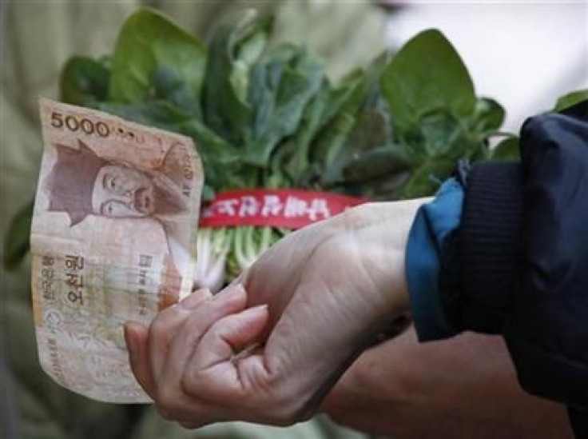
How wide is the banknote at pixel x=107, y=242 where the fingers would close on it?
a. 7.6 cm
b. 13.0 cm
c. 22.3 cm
a. 7.6 cm
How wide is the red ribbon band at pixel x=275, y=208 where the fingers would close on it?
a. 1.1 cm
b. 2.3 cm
b. 2.3 cm
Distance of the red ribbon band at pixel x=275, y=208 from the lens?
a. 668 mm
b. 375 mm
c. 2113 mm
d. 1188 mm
d. 1188 mm
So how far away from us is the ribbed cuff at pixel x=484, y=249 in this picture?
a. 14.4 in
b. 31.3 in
b. 31.3 in
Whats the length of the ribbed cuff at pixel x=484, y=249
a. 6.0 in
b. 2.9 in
b. 2.9 in
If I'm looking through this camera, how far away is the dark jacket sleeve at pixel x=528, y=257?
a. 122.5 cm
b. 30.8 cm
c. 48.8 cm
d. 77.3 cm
d. 77.3 cm
